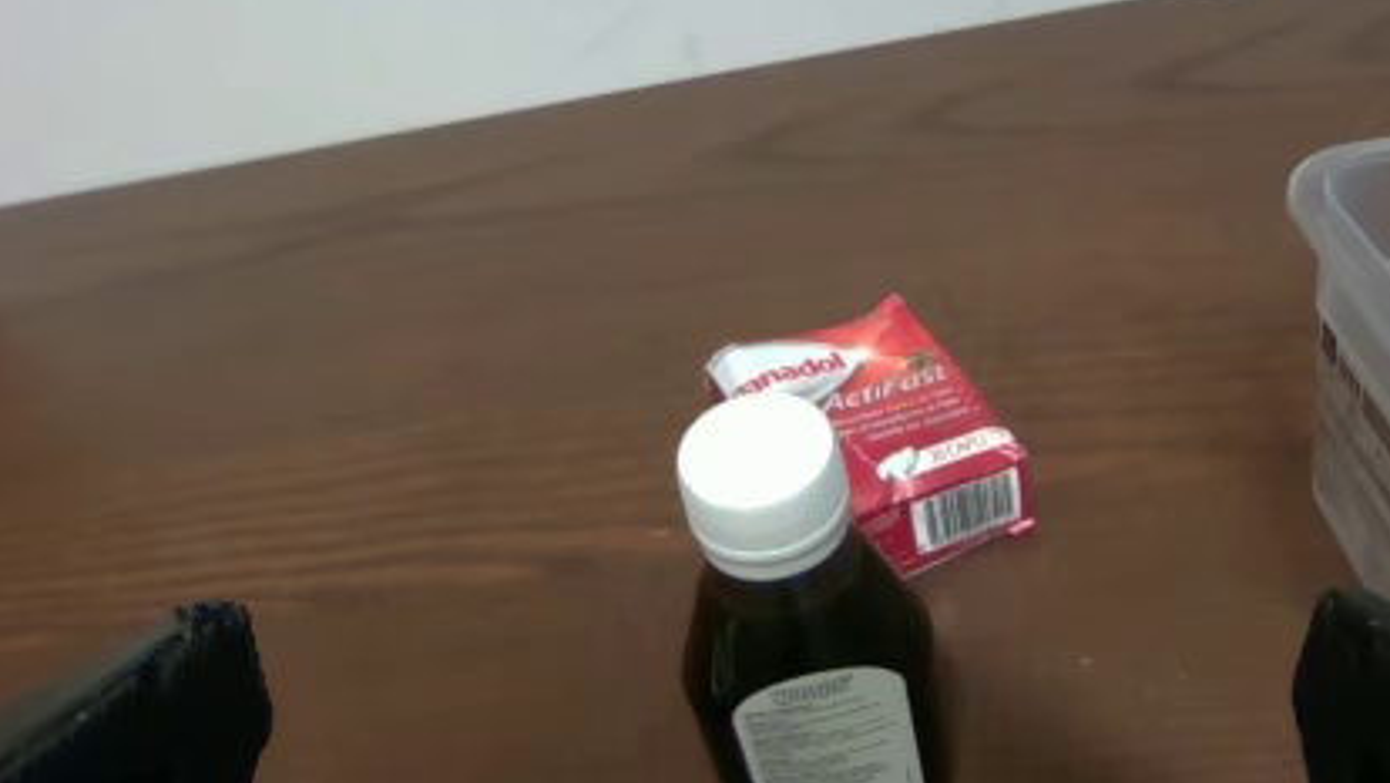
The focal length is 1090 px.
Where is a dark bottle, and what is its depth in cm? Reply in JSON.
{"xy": [807, 643], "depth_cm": 20.6}
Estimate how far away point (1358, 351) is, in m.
0.23
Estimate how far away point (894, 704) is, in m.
0.22
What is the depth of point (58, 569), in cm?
37.7
